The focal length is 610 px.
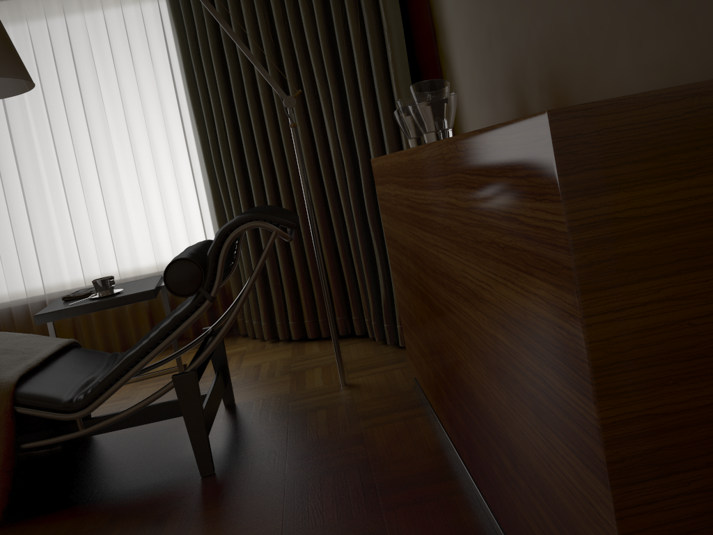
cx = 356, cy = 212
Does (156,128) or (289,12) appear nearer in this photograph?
(289,12)

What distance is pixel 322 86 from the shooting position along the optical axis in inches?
118

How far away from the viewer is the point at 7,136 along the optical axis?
363cm

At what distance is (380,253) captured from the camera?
289 cm

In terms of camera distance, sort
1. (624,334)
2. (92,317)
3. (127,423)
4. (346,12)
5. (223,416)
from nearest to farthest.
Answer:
(624,334), (127,423), (223,416), (346,12), (92,317)

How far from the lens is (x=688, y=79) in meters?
1.10

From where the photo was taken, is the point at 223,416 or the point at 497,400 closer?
the point at 497,400

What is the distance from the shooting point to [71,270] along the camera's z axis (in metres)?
3.69

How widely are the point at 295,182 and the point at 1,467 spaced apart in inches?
71.0

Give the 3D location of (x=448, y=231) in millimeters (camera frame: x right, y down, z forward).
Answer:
(186, 39, 1239)

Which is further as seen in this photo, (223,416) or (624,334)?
(223,416)

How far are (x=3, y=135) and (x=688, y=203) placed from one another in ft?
12.7

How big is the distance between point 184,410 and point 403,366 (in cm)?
103

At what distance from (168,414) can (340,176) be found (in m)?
1.35

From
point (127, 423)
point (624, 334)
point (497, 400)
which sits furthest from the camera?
point (127, 423)

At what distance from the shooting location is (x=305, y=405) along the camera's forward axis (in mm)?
2417

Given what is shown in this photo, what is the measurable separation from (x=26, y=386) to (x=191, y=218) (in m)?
1.82

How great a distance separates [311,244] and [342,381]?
0.90m

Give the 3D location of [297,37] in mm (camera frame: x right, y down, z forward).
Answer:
(-291, -861, 3043)

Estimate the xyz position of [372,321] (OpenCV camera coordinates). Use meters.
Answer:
(0.08, 0.54, 3.03)

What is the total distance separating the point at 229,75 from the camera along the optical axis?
3418 mm

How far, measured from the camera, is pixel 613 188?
2.19ft

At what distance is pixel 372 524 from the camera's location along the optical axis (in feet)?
5.02
